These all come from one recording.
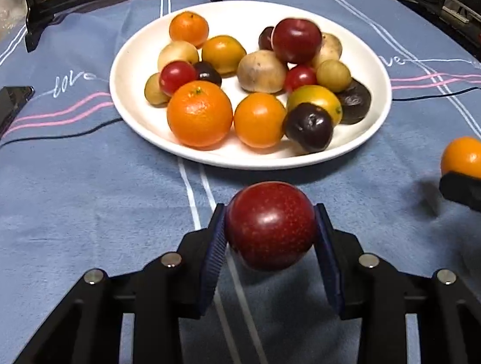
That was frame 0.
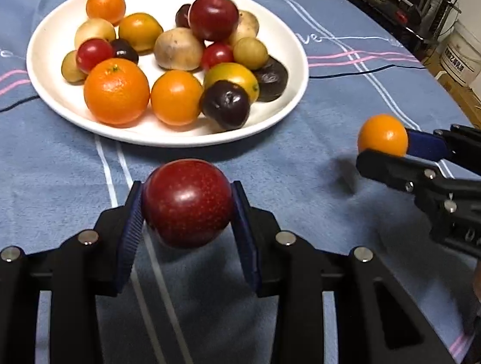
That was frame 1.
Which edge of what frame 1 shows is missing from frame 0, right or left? right
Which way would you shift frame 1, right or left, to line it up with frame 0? right
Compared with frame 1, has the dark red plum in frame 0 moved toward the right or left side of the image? right
